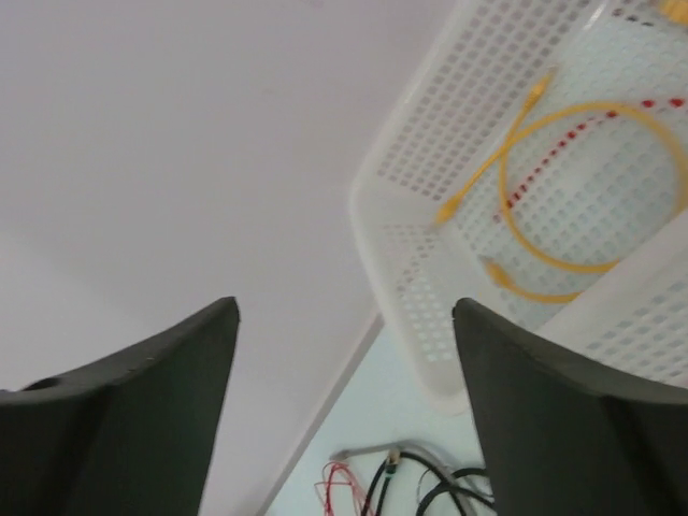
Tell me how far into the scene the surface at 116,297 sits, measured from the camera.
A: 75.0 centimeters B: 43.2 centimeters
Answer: B
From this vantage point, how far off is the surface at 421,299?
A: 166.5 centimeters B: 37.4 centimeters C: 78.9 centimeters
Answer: B
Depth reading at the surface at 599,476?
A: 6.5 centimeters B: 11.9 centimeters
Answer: A
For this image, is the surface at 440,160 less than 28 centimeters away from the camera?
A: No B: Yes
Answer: A
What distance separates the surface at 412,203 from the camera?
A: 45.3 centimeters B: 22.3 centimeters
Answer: A
